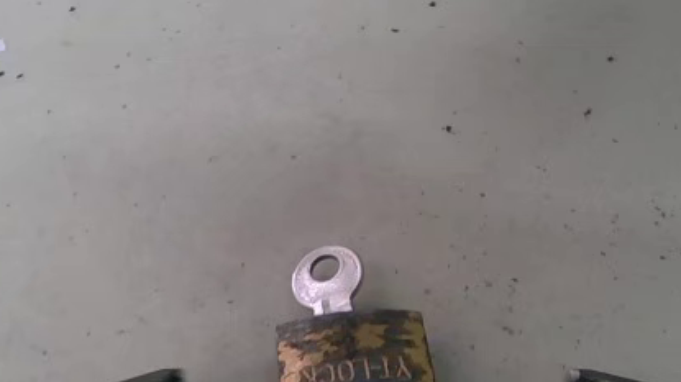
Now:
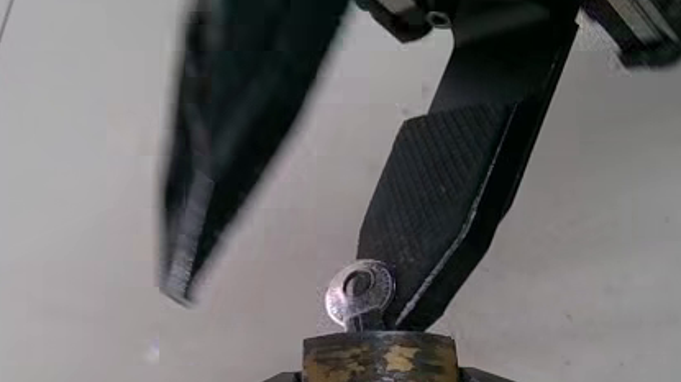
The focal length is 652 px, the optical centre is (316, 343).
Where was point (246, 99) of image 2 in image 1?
moved
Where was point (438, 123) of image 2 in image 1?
moved
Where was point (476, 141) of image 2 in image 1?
moved
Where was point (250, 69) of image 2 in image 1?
moved
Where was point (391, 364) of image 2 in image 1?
moved
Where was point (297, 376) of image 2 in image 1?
on the gripper
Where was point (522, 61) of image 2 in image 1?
moved
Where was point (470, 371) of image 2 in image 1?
on the gripper
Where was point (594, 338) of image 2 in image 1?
out of view
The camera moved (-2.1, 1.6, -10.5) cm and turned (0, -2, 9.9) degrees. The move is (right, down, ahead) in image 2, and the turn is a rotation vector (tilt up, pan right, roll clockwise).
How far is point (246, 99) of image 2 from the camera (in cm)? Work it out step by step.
In image 1: it moved, so can't triangulate
Estimated depth ≈ 7.6 cm
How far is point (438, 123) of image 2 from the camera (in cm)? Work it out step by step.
In image 1: it moved, so can't triangulate
Estimated depth ≈ 11.4 cm
